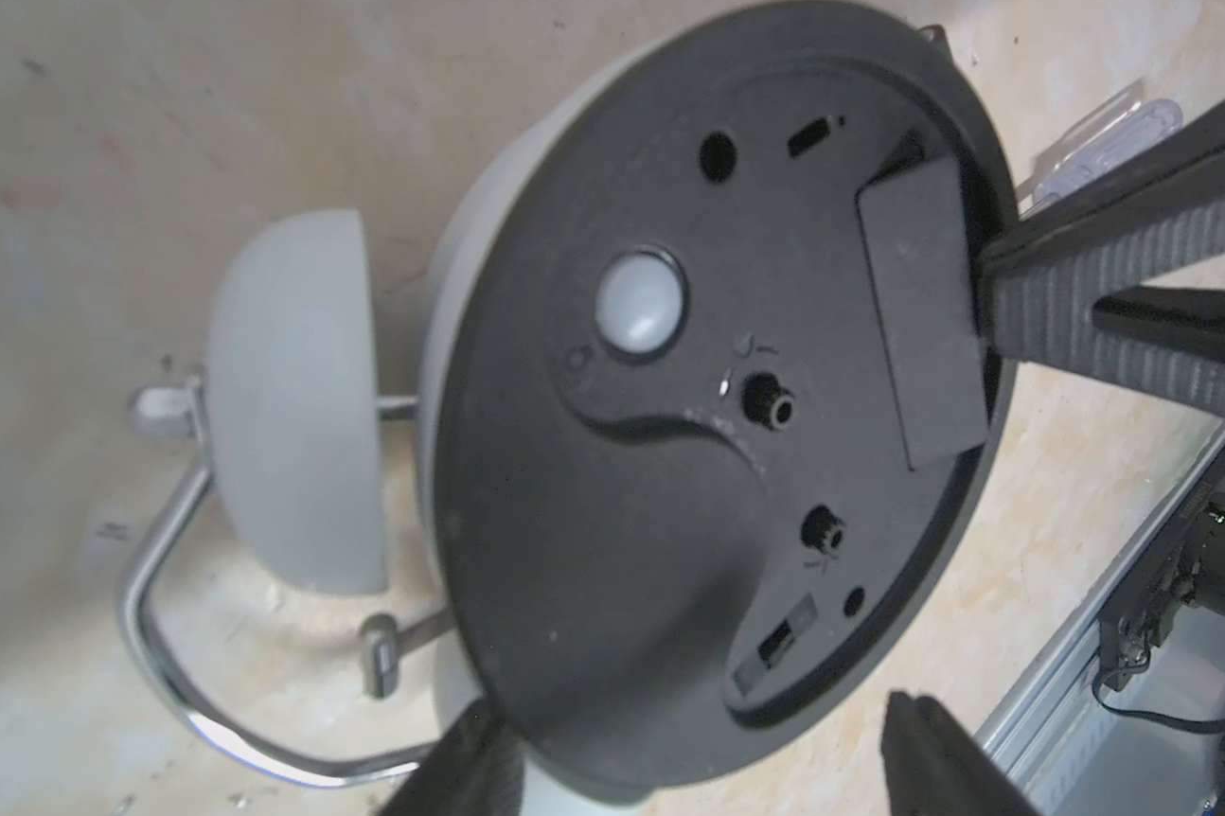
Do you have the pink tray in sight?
nope

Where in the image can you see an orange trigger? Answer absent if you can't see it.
absent

Work out how long the rectangular battery cover is. Answer absent if you can't see it.
Maybe 0.05 m.

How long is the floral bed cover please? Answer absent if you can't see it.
absent

